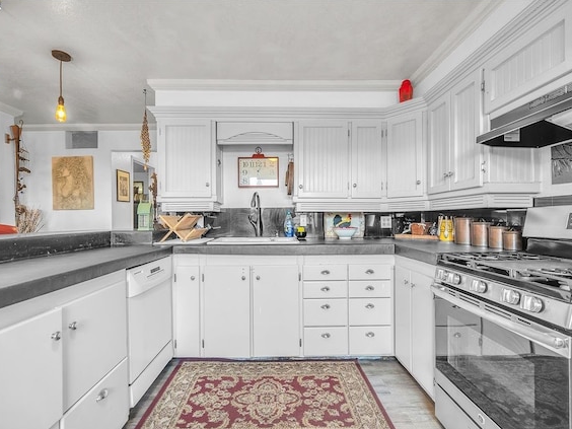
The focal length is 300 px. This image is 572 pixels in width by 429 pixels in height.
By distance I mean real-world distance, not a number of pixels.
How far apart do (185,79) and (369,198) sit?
212 centimetres

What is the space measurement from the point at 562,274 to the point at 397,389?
52.1 inches

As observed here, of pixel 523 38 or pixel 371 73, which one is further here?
pixel 371 73

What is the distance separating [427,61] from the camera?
2.64m

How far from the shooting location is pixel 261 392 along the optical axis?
1982mm

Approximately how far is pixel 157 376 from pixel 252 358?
27.5 inches

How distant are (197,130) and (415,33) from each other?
1.95m

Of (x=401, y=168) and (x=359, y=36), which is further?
(x=401, y=168)

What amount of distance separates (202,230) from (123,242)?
74 cm

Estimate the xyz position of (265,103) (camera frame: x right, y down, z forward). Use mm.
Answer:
(-216, -1125, 3066)

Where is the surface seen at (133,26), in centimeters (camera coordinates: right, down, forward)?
(-111, -136, 215)

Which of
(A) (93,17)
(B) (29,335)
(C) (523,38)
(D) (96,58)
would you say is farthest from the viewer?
(D) (96,58)

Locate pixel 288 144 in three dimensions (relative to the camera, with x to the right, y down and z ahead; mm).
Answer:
(21, -696, 3004)

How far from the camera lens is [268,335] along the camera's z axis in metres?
2.35

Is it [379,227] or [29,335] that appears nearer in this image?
[29,335]

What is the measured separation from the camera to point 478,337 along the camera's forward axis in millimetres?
1395

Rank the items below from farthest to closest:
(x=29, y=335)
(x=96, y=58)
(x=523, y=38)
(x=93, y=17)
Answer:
1. (x=96, y=58)
2. (x=93, y=17)
3. (x=523, y=38)
4. (x=29, y=335)

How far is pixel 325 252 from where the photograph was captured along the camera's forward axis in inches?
92.8

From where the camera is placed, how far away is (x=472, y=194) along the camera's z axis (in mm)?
2015

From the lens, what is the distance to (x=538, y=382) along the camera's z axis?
110 cm

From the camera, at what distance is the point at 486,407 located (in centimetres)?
132

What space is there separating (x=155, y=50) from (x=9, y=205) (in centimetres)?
364

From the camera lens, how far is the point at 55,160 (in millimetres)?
4753
